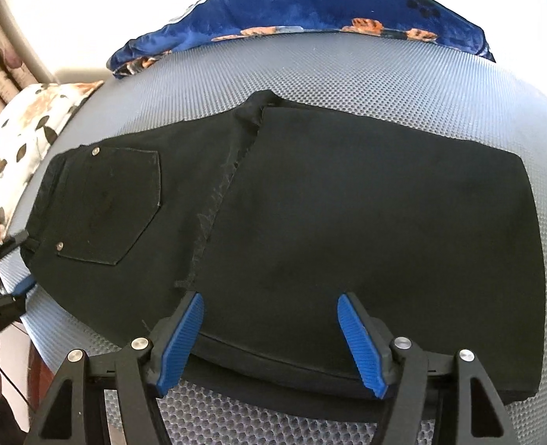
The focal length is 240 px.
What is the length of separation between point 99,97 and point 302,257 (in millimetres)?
630

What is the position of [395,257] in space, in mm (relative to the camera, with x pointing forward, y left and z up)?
(130, -73, -21)

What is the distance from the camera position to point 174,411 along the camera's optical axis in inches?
4.34

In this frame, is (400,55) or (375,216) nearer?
(375,216)

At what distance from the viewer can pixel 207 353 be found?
0.408 feet

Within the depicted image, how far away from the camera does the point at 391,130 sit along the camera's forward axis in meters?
0.175

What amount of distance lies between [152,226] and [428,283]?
199mm

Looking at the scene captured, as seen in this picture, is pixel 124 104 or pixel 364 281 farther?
pixel 124 104

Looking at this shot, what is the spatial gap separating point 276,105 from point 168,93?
8.45 inches

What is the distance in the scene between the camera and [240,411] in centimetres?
10.7

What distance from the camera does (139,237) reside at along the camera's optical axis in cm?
17.2

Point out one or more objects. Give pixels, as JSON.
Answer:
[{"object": "grey mesh bed cover", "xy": [389, 72]}]

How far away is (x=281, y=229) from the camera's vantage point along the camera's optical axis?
0.502 feet

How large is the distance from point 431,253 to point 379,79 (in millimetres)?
215

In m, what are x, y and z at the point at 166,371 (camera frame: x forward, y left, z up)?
(0.063, 0.035, -0.049)

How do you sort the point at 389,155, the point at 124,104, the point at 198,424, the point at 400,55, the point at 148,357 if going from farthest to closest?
the point at 124,104 > the point at 400,55 > the point at 389,155 > the point at 198,424 > the point at 148,357

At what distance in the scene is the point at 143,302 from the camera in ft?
0.479

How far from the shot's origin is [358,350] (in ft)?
0.266
